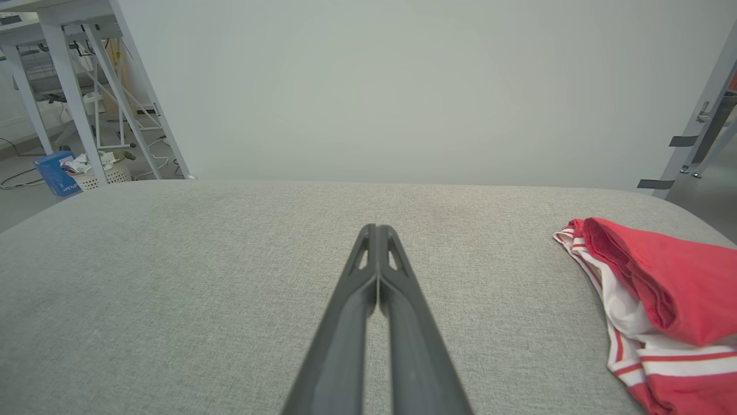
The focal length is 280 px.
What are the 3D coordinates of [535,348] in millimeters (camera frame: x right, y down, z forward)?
(125, 107, 208)

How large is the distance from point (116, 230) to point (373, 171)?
49.4 centimetres

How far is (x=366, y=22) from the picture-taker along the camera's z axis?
1.723 feet

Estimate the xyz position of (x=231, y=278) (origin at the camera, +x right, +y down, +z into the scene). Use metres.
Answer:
(-0.139, 0.074, 0.289)

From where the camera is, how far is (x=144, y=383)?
0.683ft

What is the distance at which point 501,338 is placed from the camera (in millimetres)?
216

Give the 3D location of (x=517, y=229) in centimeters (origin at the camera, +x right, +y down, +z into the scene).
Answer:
(17.7, 2.8, 33.2)

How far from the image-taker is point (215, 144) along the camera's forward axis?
768 mm

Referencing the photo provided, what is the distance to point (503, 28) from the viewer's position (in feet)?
1.578

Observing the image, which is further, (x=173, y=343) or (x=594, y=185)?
(x=594, y=185)

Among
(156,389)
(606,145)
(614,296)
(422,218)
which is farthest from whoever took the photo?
(606,145)

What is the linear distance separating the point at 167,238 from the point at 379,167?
1.490 ft

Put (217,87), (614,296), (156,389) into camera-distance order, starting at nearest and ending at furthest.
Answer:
(156,389) → (614,296) → (217,87)

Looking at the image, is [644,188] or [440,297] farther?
[644,188]

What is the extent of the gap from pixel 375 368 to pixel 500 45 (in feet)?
1.792

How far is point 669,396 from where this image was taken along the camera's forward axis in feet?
0.538

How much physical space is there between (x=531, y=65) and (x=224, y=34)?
621 millimetres

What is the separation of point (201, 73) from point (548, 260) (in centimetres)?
78.2

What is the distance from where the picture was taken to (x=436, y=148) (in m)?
0.627

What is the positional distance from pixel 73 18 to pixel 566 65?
53.69 inches

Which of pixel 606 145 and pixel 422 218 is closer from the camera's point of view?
pixel 422 218

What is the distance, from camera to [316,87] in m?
0.616

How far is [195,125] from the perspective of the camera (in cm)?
74.9
